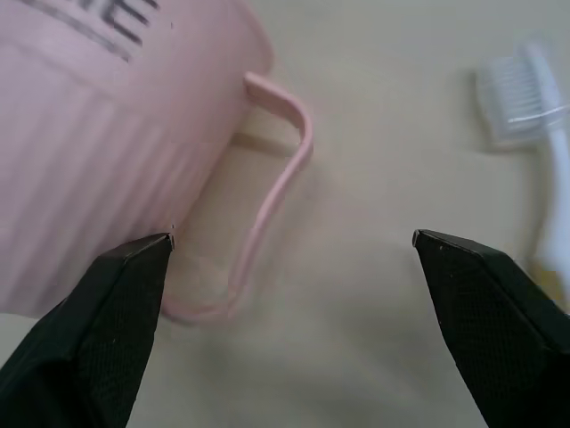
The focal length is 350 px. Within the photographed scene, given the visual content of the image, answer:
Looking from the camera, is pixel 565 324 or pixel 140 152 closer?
pixel 565 324

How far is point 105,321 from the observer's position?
0.200 ft

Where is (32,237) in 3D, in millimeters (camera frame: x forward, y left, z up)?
(78, 56, -6)

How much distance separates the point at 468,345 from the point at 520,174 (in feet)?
0.267

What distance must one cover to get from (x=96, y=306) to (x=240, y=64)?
8.0 cm

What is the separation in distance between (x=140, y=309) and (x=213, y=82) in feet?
0.213

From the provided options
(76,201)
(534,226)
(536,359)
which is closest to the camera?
(536,359)

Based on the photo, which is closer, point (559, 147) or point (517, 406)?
point (517, 406)

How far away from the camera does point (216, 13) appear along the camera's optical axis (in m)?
0.096

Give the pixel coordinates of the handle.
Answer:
(279, 189)

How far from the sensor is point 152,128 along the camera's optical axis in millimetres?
89

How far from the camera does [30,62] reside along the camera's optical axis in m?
0.076

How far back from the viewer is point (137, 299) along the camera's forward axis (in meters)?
0.073

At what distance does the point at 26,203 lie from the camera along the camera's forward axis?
0.252ft

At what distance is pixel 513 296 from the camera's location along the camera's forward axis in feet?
0.206

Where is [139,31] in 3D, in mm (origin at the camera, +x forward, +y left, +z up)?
(85, 35, 44)

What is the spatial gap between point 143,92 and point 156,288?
1.90 inches

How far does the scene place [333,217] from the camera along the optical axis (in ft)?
0.429
